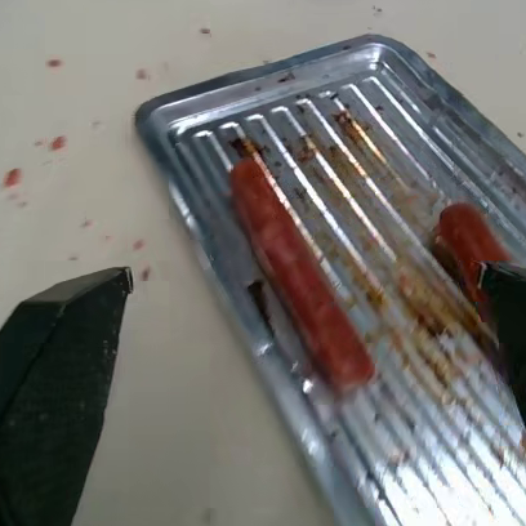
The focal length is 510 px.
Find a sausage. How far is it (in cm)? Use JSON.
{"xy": [290, 266], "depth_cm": 18.7}
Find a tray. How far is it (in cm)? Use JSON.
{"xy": [423, 459], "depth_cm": 16.6}
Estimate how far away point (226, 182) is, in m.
0.217
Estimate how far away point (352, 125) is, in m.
0.247
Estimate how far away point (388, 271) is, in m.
0.205
